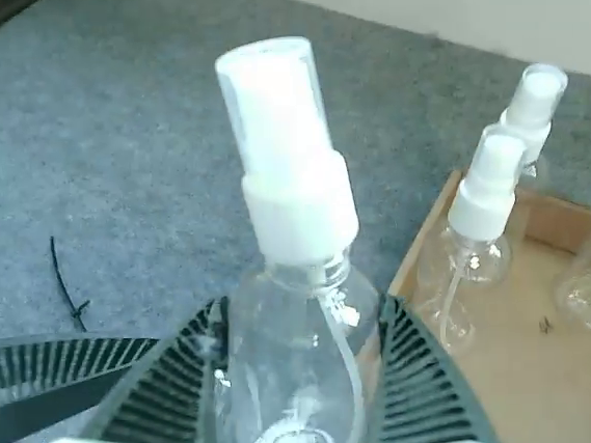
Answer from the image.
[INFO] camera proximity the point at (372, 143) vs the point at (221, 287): the point at (221, 287)
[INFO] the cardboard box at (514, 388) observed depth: 248 mm
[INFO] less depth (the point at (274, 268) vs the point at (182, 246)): the point at (274, 268)
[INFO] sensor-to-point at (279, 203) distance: 92 mm
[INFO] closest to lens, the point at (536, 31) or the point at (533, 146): the point at (533, 146)
